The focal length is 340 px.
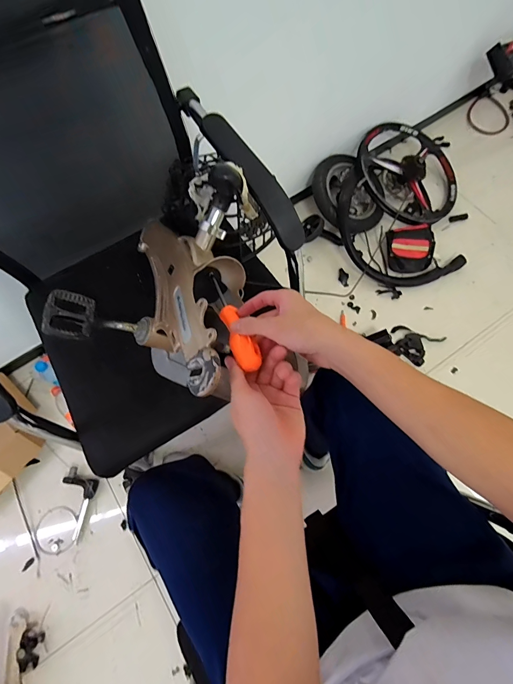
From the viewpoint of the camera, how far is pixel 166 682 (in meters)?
0.829

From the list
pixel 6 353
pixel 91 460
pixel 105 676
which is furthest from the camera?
pixel 6 353

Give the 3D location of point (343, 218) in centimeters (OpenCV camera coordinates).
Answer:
(29.8, -42.1, 114.6)

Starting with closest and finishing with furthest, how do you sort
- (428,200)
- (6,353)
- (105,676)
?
1. (105,676)
2. (6,353)
3. (428,200)

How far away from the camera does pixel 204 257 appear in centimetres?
54.5

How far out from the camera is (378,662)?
0.368 metres

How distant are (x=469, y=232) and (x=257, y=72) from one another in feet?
3.229

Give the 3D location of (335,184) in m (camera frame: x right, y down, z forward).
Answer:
(0.301, -0.602, 1.280)

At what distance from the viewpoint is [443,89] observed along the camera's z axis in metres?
1.226

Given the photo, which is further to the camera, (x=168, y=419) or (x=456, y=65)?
(x=456, y=65)

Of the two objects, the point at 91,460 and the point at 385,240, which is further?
the point at 385,240

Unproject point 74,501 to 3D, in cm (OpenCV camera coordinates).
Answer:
(-52.4, 45.9, 96.6)

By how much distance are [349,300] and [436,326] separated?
0.293 metres

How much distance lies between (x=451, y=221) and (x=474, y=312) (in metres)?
0.353

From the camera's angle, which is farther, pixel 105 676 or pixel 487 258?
pixel 487 258

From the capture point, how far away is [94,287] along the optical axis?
2.488 ft

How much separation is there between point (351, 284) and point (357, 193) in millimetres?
323

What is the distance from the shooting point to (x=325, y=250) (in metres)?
1.228

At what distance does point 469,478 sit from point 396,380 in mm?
108

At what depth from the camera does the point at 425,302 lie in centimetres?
114.3

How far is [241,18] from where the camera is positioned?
1.192 m

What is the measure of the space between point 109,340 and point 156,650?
816mm

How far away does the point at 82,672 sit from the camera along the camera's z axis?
0.839 m
